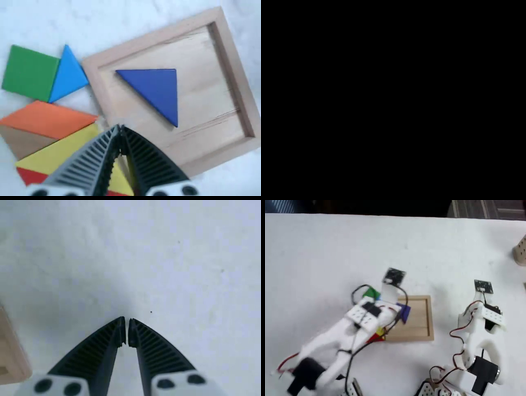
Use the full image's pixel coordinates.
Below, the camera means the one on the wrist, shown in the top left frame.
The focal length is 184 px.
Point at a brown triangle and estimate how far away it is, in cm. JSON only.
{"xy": [20, 140], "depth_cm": 14.3}
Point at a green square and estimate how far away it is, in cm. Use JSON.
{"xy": [29, 71], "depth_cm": 13.9}
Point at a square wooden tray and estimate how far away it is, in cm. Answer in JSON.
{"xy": [155, 38], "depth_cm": 15.2}
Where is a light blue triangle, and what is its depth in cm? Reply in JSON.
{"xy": [69, 75], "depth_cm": 14.1}
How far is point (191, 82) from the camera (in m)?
0.16
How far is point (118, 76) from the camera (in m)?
0.15
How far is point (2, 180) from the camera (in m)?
0.15
